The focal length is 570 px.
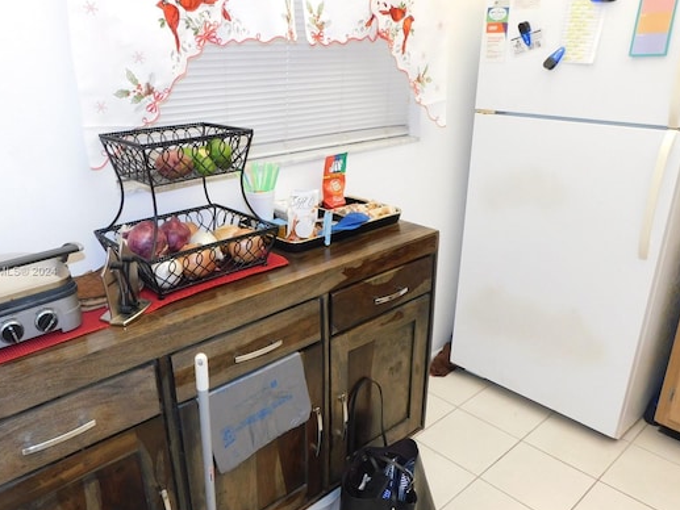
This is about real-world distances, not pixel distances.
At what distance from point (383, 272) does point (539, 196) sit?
798 mm

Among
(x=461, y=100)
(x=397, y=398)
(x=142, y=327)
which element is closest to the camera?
(x=142, y=327)

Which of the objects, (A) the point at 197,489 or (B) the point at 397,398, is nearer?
(A) the point at 197,489

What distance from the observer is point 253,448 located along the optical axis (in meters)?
1.43

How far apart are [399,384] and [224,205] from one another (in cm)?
83

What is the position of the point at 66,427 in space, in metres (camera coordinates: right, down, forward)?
(-0.54, 0.34, 1.08)

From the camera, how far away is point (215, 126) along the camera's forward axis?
4.83 ft

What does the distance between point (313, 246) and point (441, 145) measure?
37.9 inches

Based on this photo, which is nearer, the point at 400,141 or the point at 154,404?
the point at 154,404

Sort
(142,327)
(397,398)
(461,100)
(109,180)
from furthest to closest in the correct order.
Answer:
(461,100), (397,398), (109,180), (142,327)

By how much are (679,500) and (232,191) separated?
1800 millimetres

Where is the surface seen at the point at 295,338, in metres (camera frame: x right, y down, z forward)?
(-0.12, 0.22, 1.48)

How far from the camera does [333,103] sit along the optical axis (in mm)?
2053

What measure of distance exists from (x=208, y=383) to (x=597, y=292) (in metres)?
1.47

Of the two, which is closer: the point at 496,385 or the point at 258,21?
the point at 258,21

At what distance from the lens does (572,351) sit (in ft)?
7.16

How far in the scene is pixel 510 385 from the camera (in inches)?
95.7

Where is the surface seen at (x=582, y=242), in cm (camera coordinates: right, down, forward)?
(85, -4, 205)

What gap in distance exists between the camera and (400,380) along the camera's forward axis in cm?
192

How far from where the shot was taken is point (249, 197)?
164cm

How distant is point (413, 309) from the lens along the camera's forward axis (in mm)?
1843

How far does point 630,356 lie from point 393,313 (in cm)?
90

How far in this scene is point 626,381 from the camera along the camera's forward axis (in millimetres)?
2064
